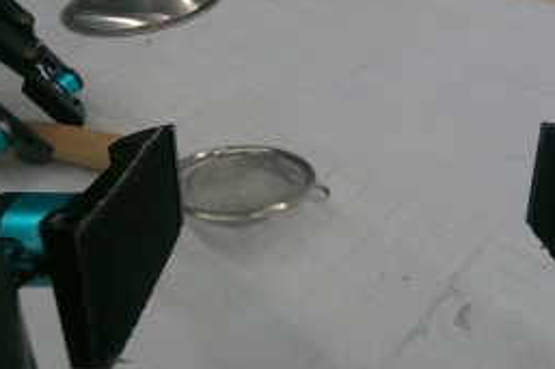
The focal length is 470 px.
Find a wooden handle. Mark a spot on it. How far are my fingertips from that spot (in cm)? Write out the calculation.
Where the fingertips would meet: at (343, 160), depth ≈ 11.2 cm
Wooden handle: at (78, 143), depth ≈ 24.3 cm
Forward = object depth - fingertip depth = 24.3 - 11.2 = 13.1 cm
Right of the fingertips ≈ -12.7 cm
Down from the fingertips ≈ -0.1 cm
Straight-line distance = √(forward² + right² + down²) = √(13.1² + (-12.7)² + (-0.1)²) = 18.2 cm
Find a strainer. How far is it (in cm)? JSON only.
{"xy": [245, 182], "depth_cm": 23.0}
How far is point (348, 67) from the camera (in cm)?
32.0
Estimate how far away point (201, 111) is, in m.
0.290
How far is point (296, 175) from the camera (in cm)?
22.7
